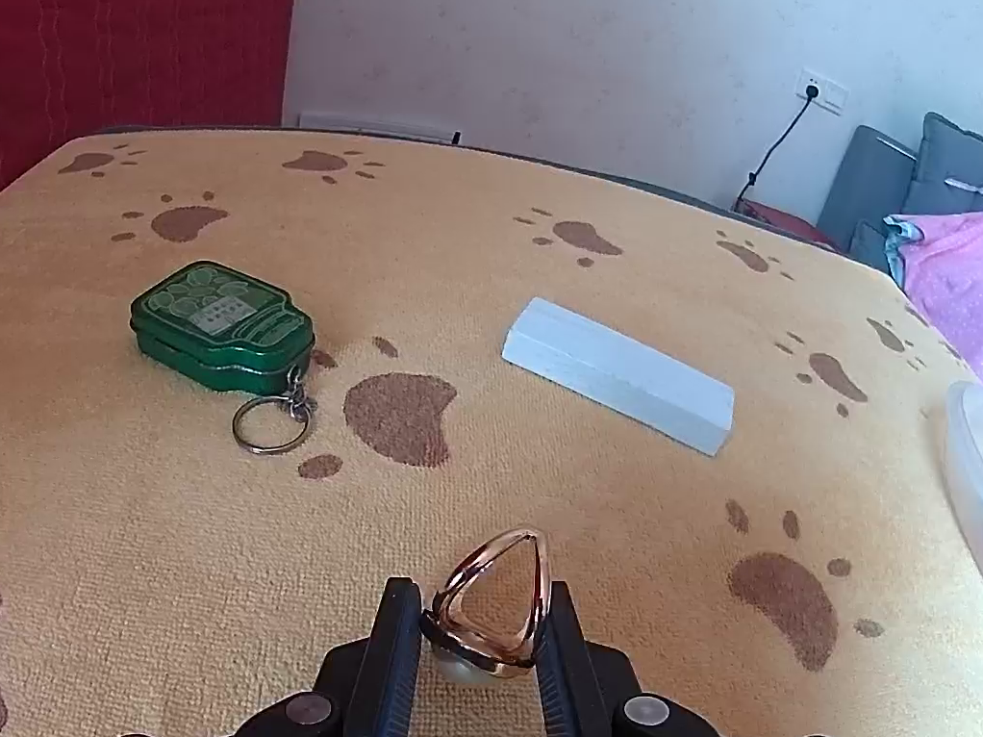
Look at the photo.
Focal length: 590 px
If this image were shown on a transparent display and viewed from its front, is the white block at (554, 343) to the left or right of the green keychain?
right
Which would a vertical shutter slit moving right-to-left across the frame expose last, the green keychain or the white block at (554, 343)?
the green keychain
